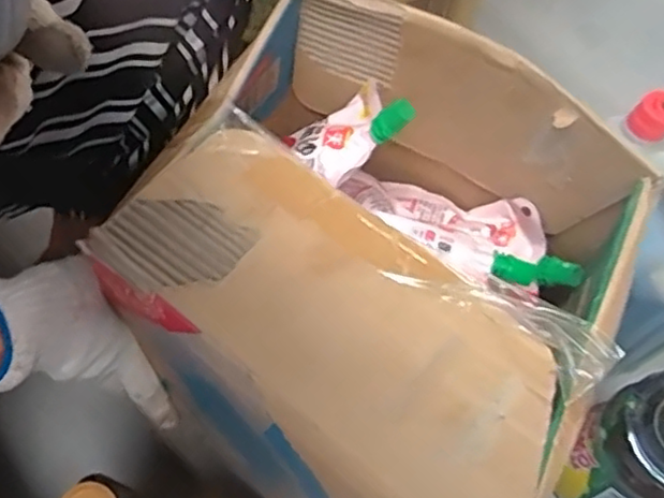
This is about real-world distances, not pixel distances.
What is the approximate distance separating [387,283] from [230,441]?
14.5 cm

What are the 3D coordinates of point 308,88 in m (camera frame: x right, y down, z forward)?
(-0.019, -0.119, 0.522)

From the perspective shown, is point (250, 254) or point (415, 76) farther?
point (415, 76)

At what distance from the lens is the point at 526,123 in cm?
43.5

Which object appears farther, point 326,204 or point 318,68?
point 318,68

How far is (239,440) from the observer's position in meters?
0.395

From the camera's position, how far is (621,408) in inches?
19.03

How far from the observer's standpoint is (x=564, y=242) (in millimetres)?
482

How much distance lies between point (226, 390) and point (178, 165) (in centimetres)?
12.3

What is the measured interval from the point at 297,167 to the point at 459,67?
133 mm

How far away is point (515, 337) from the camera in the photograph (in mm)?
350

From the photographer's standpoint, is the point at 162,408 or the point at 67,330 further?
the point at 162,408

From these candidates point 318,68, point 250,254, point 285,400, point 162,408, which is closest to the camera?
point 285,400

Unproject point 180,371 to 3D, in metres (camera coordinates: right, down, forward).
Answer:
(-0.088, 0.071, 0.392)

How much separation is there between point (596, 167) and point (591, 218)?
0.155 ft

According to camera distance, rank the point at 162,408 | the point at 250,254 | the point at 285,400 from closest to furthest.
the point at 285,400
the point at 250,254
the point at 162,408

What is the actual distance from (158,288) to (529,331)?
7.21 inches

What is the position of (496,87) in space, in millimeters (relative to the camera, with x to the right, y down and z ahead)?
(98, -98, 437)

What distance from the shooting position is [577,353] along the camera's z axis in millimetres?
338

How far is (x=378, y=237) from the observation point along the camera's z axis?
370 mm

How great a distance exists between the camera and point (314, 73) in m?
0.510

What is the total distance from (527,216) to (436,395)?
8.32 inches

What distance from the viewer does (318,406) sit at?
1.023ft
